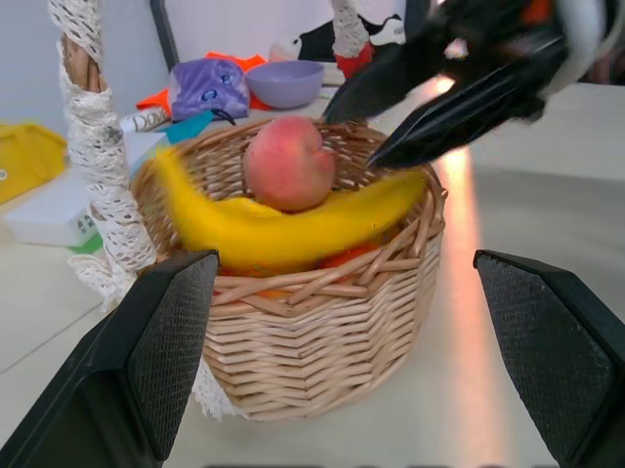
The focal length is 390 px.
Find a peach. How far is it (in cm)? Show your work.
Position in the image: (287, 163)
Edge pixels: (250, 191), (322, 144)
Size in pixels = √((322 - 250)² + (191 - 144)²) = 86 px
True size ≈ 6.3 cm
Distance from the camera = focal length · true size / size in pixels = 390 · 6.3 / 86 = 28.6 cm
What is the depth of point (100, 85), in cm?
13.8
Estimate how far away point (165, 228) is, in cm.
28.0
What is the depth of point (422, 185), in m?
0.21
